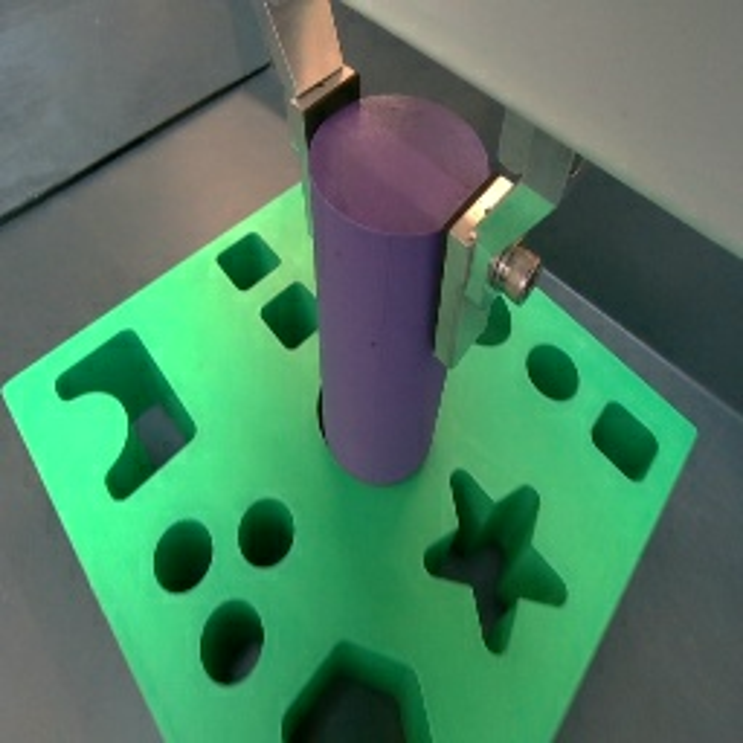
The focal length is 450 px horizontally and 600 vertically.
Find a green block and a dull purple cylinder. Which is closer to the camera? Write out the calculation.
Green block: pixel (242, 576), depth ≈ 16.9 cm
Dull purple cylinder: pixel (387, 175), depth ≈ 12.0 cm
Depths: 12.0 < 16.9
Closer: dull purple cylinder
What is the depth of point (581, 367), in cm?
22.8
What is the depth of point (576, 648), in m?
0.166
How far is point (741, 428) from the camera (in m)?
0.279
